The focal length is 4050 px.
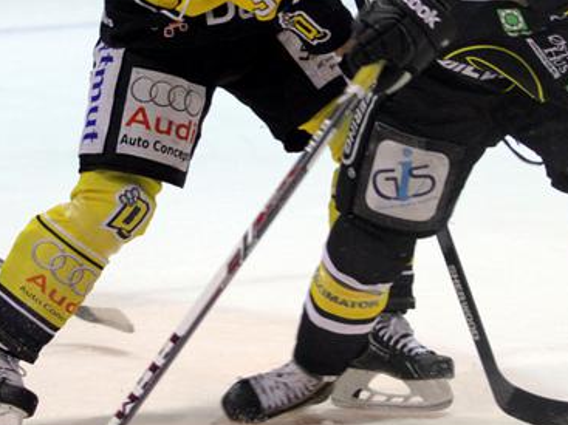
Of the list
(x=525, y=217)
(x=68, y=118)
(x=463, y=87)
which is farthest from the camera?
(x=68, y=118)

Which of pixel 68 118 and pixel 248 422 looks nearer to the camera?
pixel 248 422

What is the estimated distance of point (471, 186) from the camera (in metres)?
10.9

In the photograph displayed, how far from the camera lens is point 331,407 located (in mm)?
7446

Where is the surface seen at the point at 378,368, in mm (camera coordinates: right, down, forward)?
(174, 288, 7468)

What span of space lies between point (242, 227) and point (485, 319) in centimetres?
182

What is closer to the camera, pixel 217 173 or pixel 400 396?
pixel 400 396

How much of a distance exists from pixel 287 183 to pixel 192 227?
3771mm

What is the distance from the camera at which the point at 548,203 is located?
1048 cm

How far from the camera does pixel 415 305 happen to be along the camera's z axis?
26.6 ft

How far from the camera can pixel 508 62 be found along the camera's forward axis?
6709 millimetres

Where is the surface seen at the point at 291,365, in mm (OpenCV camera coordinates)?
(14, 273, 7217)

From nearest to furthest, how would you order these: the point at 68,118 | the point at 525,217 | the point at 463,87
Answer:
the point at 463,87 < the point at 525,217 < the point at 68,118

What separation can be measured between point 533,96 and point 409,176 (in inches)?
9.8

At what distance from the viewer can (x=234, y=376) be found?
7776 millimetres

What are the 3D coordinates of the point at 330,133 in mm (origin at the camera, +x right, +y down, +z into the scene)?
(73, -124, 6382)

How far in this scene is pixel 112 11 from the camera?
24.0 ft

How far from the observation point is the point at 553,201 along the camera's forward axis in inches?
414

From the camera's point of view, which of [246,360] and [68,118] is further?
[68,118]

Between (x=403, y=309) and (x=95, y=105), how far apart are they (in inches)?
35.9

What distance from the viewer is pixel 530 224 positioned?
10.0 m

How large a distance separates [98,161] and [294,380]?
525 millimetres

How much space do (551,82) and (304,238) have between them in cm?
329
